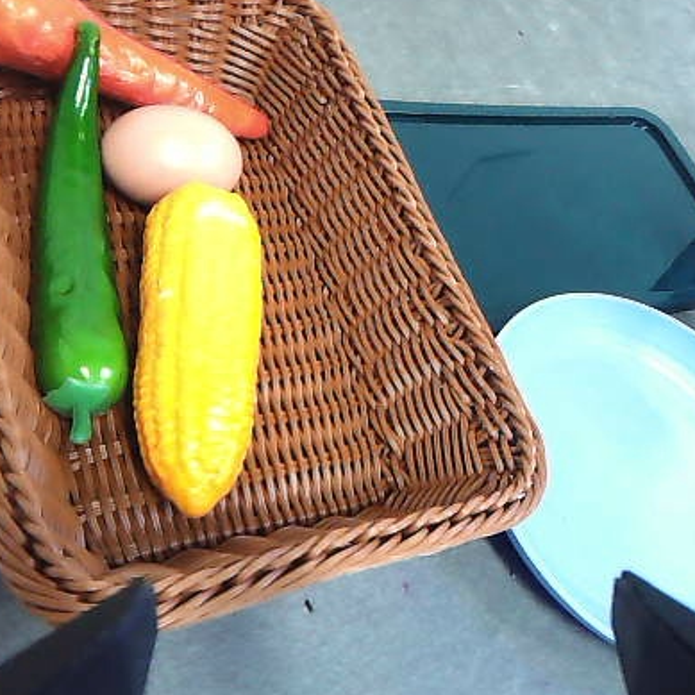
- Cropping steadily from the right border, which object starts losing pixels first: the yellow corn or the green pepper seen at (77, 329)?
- the yellow corn
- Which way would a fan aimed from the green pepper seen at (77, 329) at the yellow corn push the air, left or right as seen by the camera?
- right
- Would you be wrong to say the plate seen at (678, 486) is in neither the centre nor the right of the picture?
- yes
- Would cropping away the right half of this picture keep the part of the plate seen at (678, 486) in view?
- no
